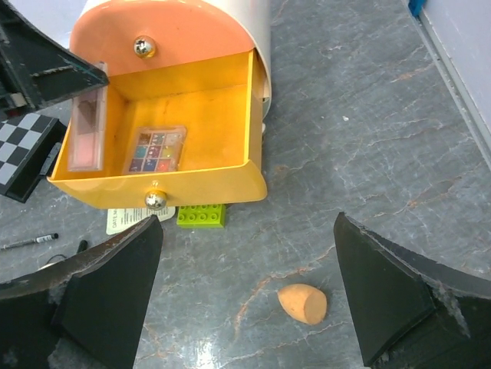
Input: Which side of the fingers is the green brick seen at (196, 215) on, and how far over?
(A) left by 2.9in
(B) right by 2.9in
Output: (A)
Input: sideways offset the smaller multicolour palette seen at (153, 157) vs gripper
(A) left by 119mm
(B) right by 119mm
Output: (A)
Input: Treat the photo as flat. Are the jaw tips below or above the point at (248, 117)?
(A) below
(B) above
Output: (A)
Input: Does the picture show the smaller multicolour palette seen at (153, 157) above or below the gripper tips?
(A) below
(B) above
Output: (B)
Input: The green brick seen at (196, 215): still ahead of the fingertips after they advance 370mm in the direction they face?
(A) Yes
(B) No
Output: (B)
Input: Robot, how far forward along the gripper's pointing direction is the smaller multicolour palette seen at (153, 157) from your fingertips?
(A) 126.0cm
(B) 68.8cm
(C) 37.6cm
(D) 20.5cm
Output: (D)
